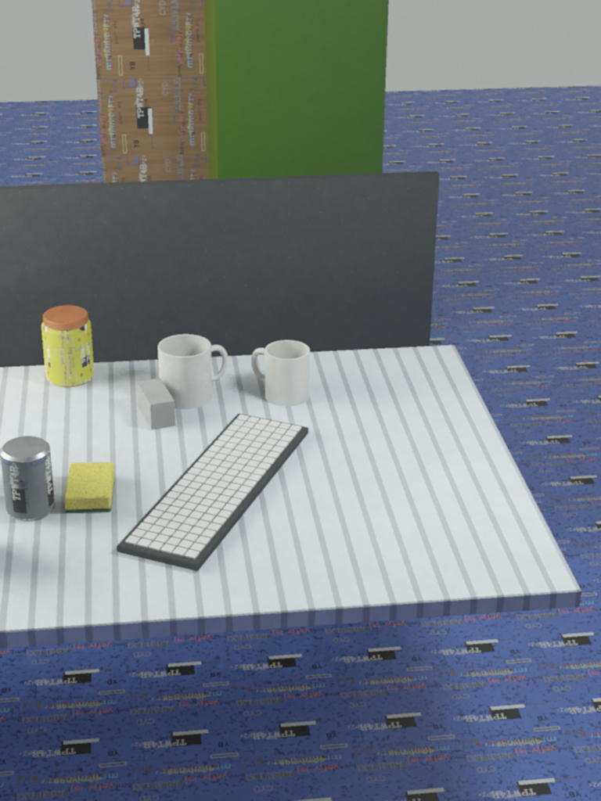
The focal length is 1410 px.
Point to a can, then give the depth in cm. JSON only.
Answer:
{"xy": [27, 478], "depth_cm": 207.7}

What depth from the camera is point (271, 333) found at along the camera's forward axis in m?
2.879

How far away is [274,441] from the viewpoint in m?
2.300

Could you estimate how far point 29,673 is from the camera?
2909 mm

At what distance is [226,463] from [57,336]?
42.6 cm

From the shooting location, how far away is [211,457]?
2.254 m

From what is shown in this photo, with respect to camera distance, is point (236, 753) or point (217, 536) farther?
point (236, 753)

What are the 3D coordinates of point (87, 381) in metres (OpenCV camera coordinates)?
(-0.380, -0.034, 2.506)

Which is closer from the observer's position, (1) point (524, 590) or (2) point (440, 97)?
(1) point (524, 590)

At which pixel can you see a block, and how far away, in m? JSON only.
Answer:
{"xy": [156, 404], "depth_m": 2.345}

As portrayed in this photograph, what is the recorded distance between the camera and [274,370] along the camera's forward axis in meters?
2.418

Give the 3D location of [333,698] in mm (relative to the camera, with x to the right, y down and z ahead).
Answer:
(67, 603, 2850)

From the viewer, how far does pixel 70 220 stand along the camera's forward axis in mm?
2710

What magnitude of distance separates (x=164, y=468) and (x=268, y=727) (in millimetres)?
760

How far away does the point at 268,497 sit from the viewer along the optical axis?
218.1 centimetres

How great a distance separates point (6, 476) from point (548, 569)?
0.806m

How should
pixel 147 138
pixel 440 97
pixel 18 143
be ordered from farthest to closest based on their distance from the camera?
pixel 440 97
pixel 18 143
pixel 147 138

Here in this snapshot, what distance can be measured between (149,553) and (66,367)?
566 millimetres

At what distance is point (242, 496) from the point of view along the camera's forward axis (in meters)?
2.151
